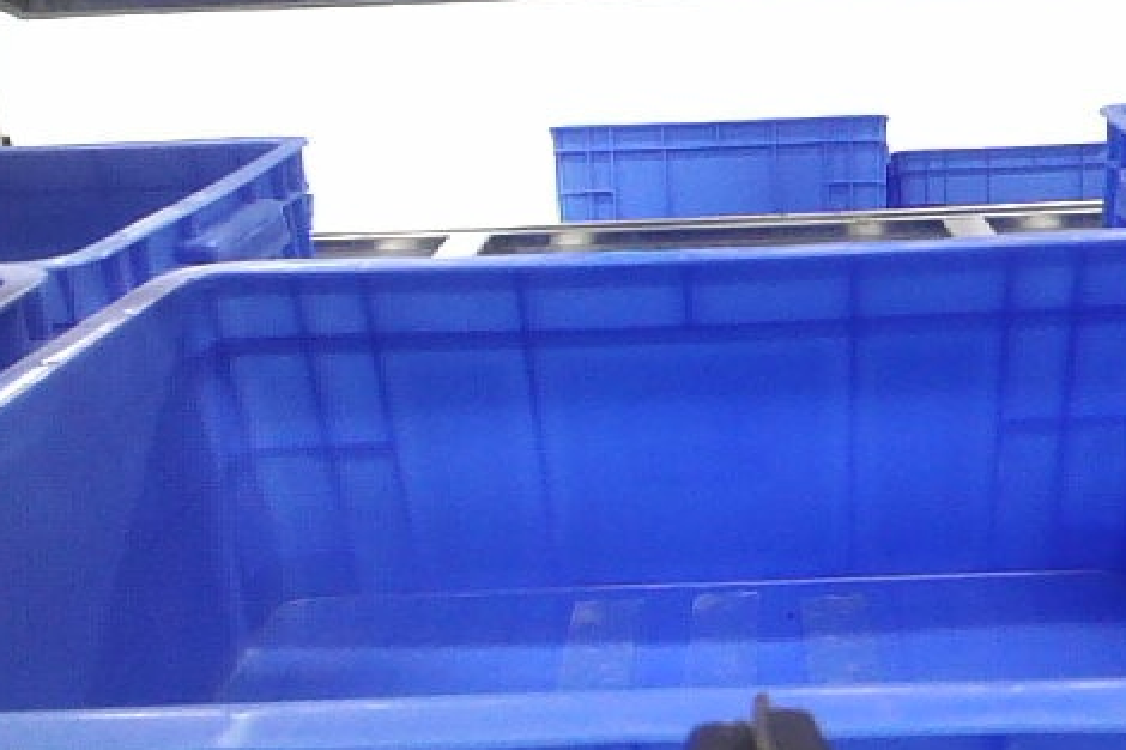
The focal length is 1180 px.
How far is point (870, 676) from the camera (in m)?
0.489
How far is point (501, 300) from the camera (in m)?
0.492
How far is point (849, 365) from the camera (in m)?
0.505
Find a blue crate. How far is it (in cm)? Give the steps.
Location: (767, 164)
Edges: (556, 175), (886, 162)
Apparent span = √((886 - 556)² + (175 - 162)²) = 330 px
Actual span ≈ 42.9 cm
Depth = focal length · actual span / apparent span = 1180 · 42.9 / 330 = 153.4 cm
